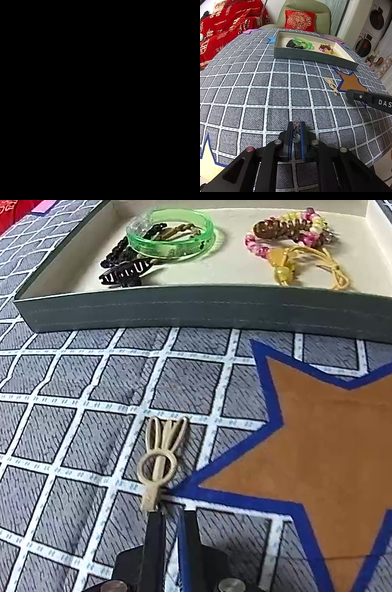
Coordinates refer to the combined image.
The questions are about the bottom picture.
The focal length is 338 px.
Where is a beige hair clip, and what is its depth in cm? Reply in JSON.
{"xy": [159, 459], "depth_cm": 16.4}
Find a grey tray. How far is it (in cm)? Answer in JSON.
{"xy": [232, 313], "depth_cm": 18.9}
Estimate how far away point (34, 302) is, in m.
0.214
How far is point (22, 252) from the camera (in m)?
0.365
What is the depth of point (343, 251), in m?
0.222
